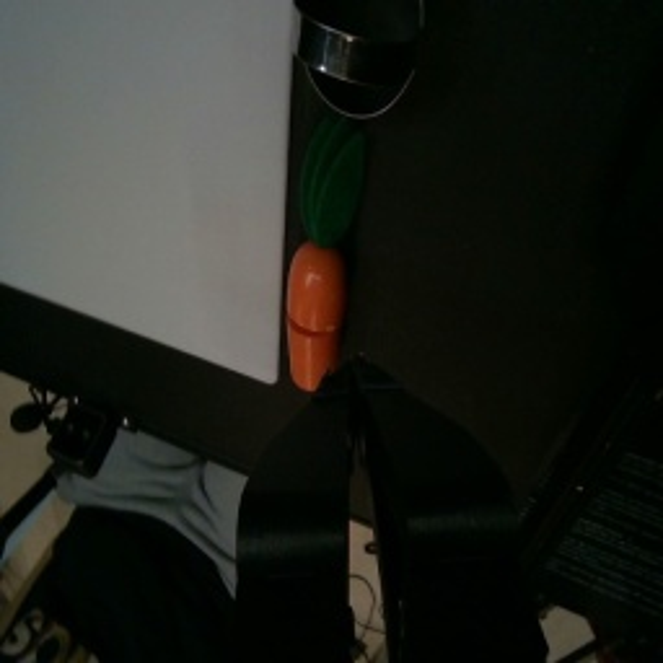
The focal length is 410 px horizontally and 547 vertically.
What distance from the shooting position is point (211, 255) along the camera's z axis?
10.49 inches

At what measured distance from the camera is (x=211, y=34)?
0.669 ft

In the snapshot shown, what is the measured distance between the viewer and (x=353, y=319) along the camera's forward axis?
0.870 feet

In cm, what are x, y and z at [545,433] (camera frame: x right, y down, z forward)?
(13.7, 5.1, 26.2)

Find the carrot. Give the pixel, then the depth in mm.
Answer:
(314, 314), 234 mm

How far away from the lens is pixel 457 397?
26.9 cm

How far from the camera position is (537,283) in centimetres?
22.0

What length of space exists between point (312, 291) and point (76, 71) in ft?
0.55

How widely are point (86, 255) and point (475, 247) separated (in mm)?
271

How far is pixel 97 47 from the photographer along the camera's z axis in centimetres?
22.4

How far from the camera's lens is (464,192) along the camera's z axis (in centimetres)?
21.0

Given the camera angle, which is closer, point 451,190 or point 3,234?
point 451,190

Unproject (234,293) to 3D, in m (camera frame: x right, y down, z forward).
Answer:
(-0.067, -0.018, 0.275)

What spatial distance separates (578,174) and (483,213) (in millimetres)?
45

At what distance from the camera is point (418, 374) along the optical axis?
0.884ft

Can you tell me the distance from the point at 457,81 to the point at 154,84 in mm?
162

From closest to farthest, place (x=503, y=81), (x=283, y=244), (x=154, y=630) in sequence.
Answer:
(x=503, y=81) → (x=283, y=244) → (x=154, y=630)

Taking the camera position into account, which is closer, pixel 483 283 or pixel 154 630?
pixel 483 283
